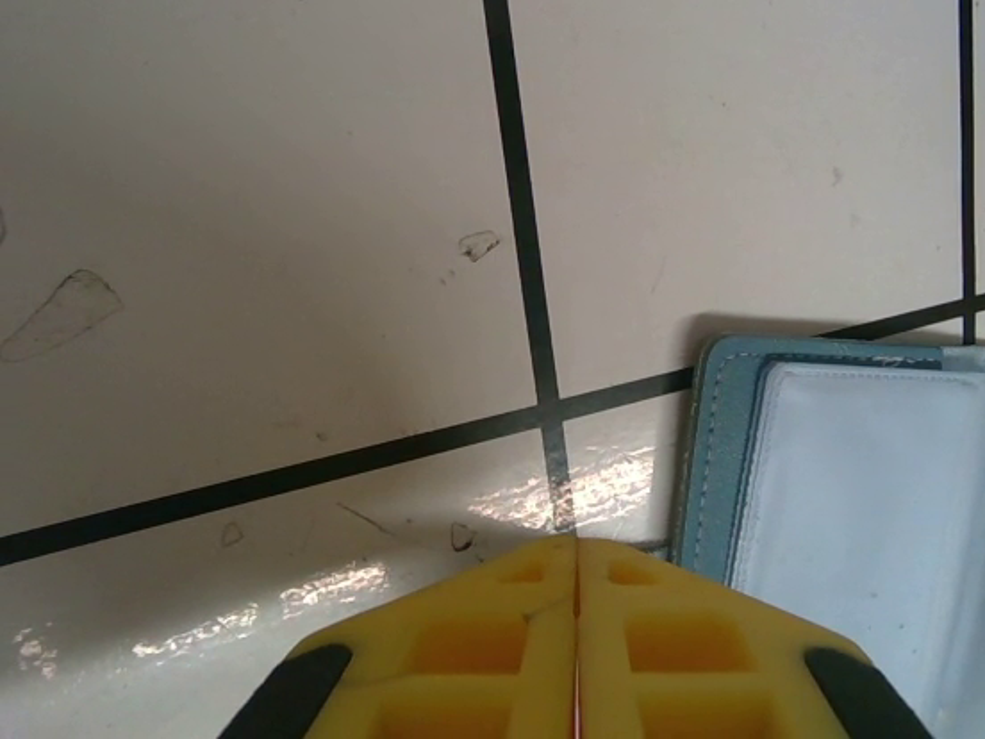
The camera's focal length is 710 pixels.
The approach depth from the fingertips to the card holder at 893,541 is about 4 centimetres.
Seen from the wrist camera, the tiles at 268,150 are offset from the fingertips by 4 centimetres to the left.
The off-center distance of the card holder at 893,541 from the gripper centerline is 7 centimetres to the right.
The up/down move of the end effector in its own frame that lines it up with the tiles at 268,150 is 5 centimetres up.
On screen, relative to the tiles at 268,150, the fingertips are lower.
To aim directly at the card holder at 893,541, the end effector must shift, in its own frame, down.
